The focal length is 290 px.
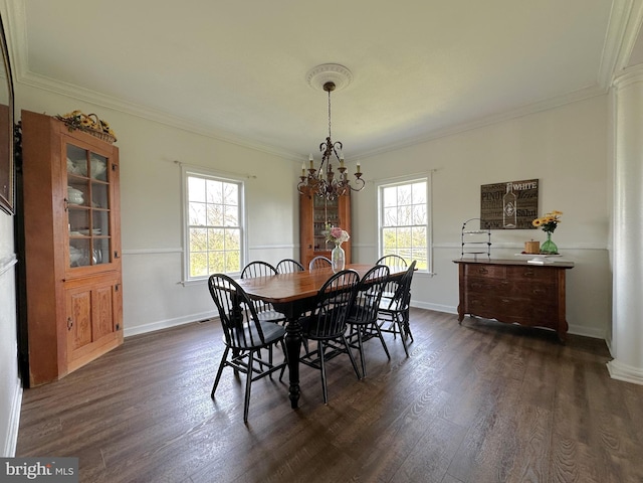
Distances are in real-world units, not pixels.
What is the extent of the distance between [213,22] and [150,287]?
302cm

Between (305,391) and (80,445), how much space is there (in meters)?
1.40

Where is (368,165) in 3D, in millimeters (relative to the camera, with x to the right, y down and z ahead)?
(860, -1397, 5258)

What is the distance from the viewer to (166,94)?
3.18 metres

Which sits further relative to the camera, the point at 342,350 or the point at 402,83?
the point at 402,83

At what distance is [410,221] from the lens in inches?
189

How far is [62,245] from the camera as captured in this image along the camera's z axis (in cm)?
253

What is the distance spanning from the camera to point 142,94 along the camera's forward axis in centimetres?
317

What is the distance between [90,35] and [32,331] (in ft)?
8.02

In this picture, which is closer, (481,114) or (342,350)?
(342,350)

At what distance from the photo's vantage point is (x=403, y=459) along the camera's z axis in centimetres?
153

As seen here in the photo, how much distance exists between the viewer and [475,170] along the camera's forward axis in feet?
13.3

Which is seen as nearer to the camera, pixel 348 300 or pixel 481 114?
pixel 348 300

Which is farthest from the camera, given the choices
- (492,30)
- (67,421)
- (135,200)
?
(135,200)

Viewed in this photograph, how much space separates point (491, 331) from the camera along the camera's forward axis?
136 inches

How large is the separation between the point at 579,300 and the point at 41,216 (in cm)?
552

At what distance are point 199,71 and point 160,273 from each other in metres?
2.46

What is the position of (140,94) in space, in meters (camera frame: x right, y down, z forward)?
(-2.01, -1.63, 3.17)

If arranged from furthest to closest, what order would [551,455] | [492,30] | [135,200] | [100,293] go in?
[135,200] > [100,293] > [492,30] > [551,455]

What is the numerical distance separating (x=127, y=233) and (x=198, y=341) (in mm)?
1563

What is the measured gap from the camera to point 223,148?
436 centimetres

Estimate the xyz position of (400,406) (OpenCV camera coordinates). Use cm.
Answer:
(56, 116, 201)

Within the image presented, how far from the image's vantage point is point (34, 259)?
238cm
